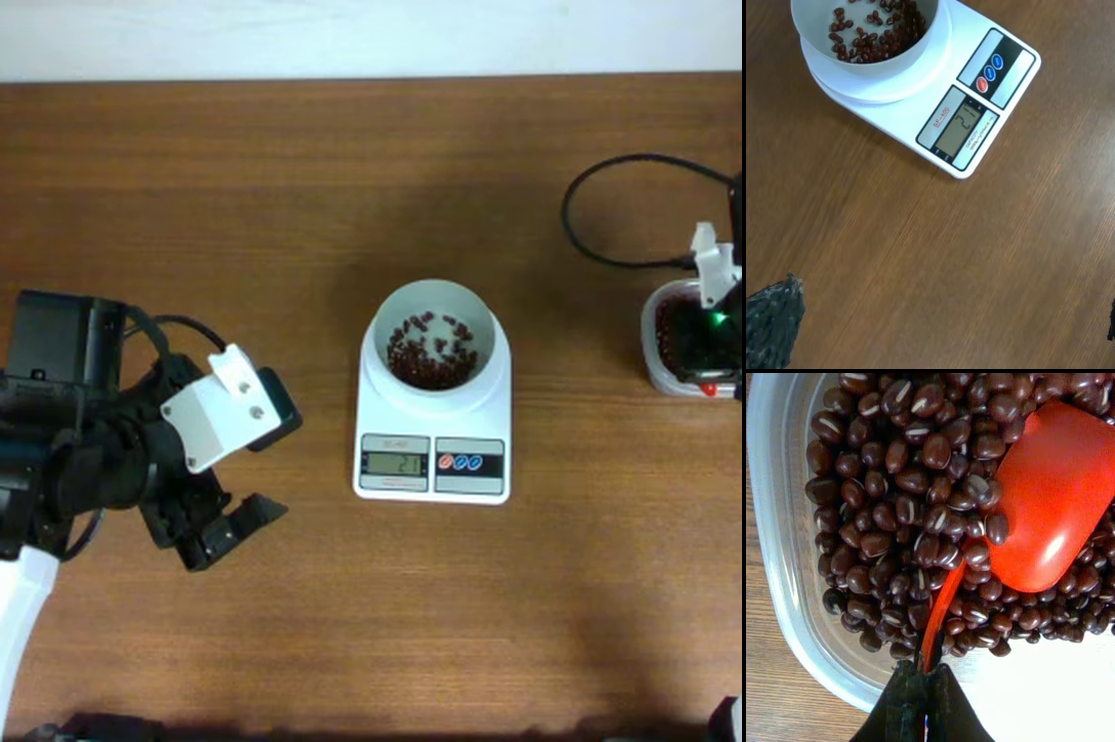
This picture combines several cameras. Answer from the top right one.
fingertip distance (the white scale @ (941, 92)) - 25.9cm
